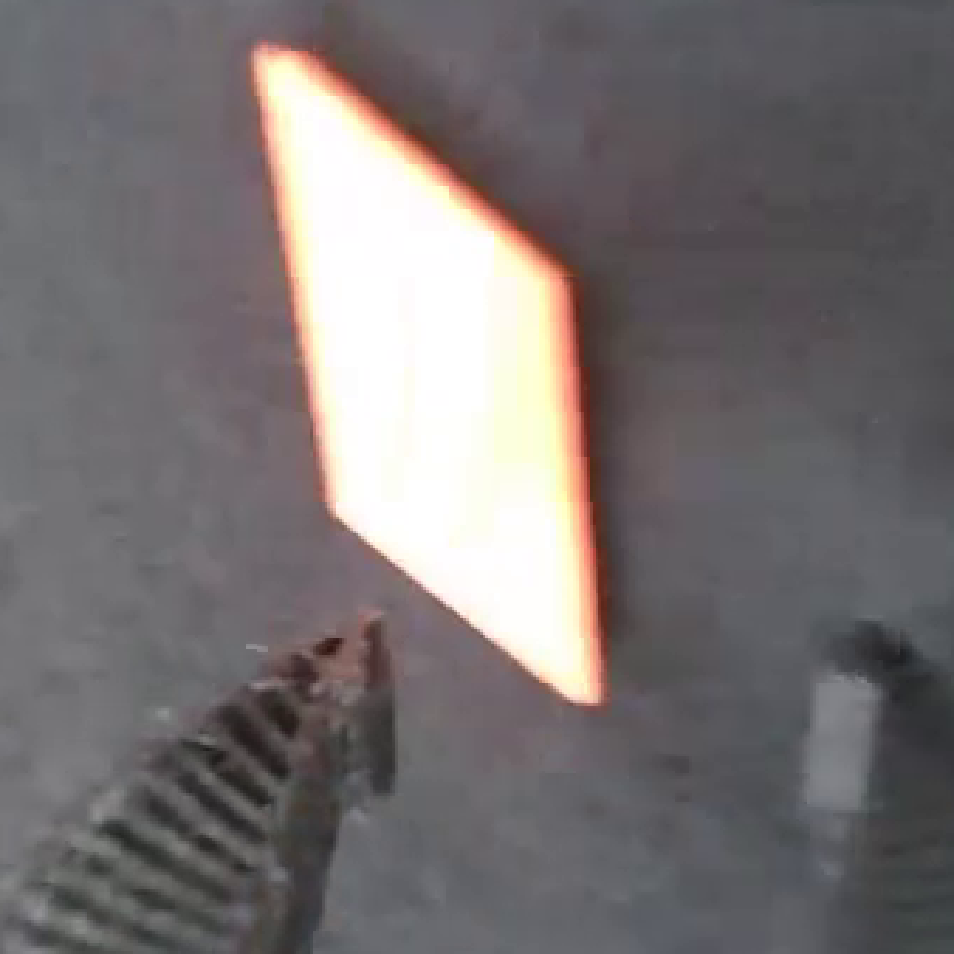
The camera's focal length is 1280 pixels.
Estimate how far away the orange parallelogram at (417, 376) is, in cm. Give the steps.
Physical span: about 3.0 cm
Edges: (311, 395), (573, 350)
Span in pixels = sqrt((573 - 311)^2 + (395 - 350)^2) = 266 px
Distance from the camera = focal length * physical span / span in pixels = 1280 * 3.0 / 266 = 14.4 cm
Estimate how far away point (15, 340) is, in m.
0.15
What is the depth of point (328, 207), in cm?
13.5
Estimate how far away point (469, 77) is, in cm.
13.2
